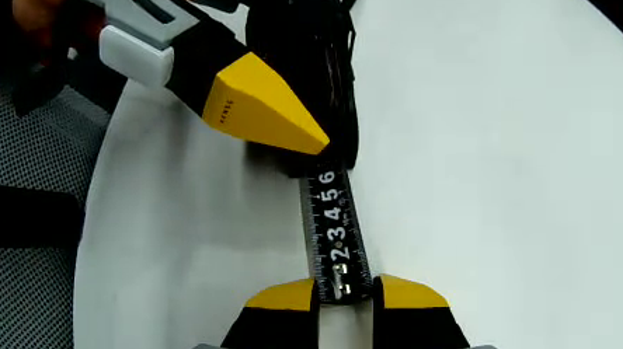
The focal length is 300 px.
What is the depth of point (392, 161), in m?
0.169
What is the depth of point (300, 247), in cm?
14.4
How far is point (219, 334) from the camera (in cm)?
11.7
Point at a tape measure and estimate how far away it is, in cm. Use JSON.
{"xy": [341, 275], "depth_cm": 10.7}
